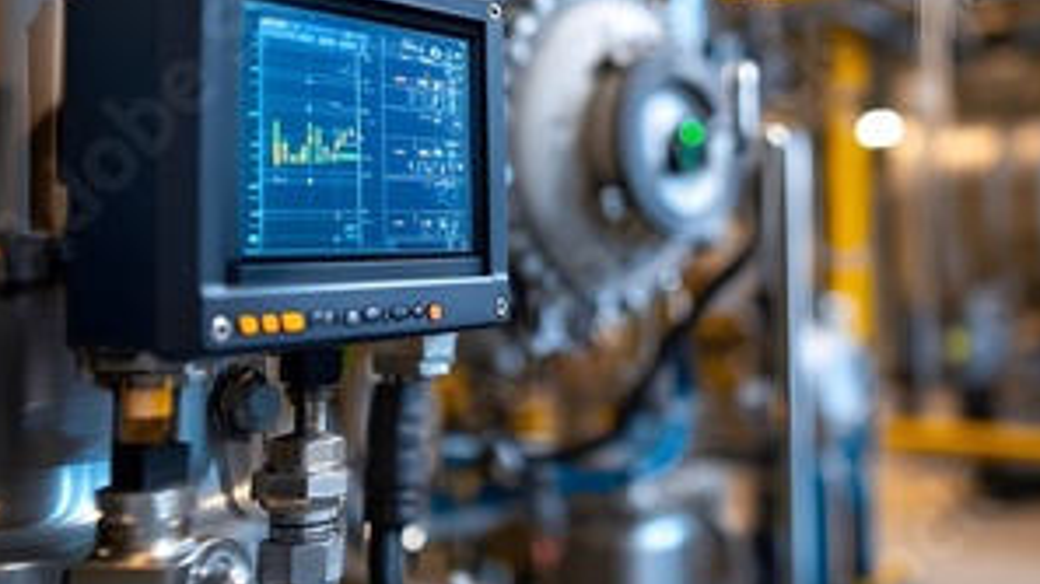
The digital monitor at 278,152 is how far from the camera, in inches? 33.9 inches.
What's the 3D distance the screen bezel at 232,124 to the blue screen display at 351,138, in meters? 0.094 meters.
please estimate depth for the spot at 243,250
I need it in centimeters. 82.9 centimeters.
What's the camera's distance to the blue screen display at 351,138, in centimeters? 91.0 centimeters.
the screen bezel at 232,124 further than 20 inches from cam Yes.
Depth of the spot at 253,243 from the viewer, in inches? 33.1 inches.
